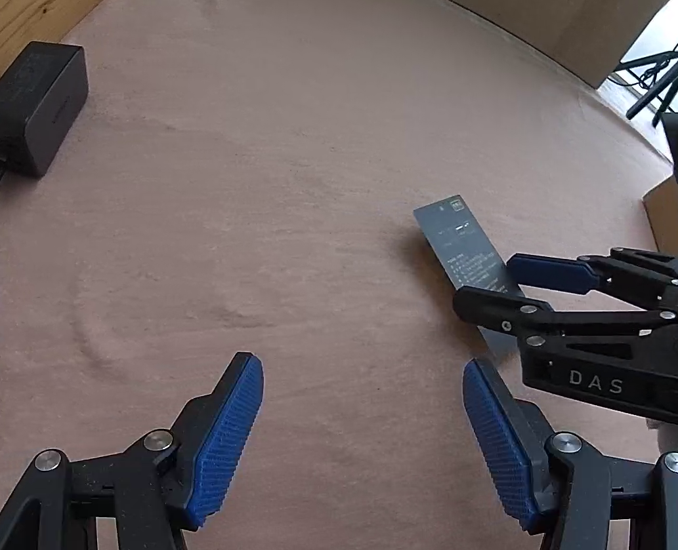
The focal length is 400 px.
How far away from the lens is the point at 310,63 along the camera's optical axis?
261 mm

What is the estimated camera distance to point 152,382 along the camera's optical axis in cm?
15.3

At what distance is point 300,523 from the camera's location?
0.490 ft

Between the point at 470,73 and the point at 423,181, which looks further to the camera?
the point at 470,73

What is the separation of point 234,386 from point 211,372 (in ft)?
0.237

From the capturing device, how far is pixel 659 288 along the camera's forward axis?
0.492ft

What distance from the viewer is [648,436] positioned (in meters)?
0.239

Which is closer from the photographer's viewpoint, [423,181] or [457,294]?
[457,294]

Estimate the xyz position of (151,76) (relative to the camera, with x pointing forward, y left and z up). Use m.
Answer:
(0.210, 0.119, 0.121)

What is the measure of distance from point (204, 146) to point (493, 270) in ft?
0.586

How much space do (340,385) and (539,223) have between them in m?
0.201

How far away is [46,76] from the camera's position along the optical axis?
142 mm

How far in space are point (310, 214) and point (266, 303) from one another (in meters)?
0.056

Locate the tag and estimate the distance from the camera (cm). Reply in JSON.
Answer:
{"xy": [460, 243], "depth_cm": 22.1}

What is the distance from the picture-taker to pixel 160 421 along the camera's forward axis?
14.8cm

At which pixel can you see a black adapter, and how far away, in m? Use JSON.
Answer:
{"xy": [33, 109], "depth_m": 0.134}

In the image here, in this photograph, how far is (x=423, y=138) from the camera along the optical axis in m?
0.268

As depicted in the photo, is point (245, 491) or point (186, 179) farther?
point (186, 179)

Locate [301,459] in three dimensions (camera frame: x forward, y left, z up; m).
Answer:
(0.161, 0.017, -0.080)
